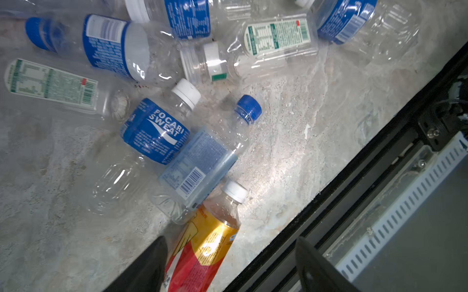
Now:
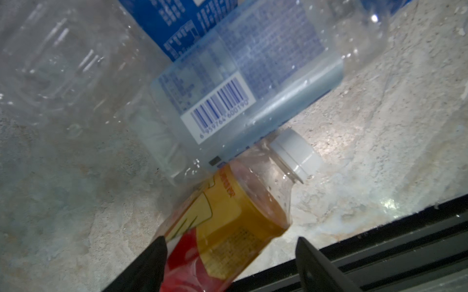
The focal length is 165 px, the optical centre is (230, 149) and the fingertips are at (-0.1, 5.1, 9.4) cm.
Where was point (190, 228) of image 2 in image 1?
[187, 242]
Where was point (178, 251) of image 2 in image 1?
[183, 257]
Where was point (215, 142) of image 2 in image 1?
[192, 197]
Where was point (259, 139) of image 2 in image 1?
[212, 189]
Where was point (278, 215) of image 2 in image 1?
[232, 222]
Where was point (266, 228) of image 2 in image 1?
[226, 229]
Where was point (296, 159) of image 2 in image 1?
[233, 192]
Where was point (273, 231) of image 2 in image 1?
[231, 230]
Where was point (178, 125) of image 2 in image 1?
[175, 194]
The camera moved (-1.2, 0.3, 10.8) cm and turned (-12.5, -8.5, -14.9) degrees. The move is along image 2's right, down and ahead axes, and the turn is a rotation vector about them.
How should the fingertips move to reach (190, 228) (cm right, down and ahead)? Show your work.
In image 1: (187, 242)
Lens distortion: small, but non-square pixels can throw off triangulation
Estimated depth: about 9.3 cm
Right of the camera: about -2.3 cm
Down from the camera: about 4.1 cm
Offset = (right, down, depth) - fingertips = (-2.3, 4.1, 9.3) - (-0.1, 5.1, 9.4) = (-2.2, -1.0, -0.1) cm
Would closing now pinch that exact spot? maybe
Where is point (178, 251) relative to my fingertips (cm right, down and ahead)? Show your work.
In image 1: (183, 257)
Lens distortion: small, but non-square pixels can throw off triangulation
Estimated depth: about 9.1 cm
Right of the camera: about -2.9 cm
Down from the camera: about 5.3 cm
Offset = (right, down, depth) - fingertips = (-2.9, 5.3, 9.1) - (-0.1, 5.1, 9.4) = (-2.8, 0.2, -0.3) cm
Would closing now pinch that exact spot? maybe
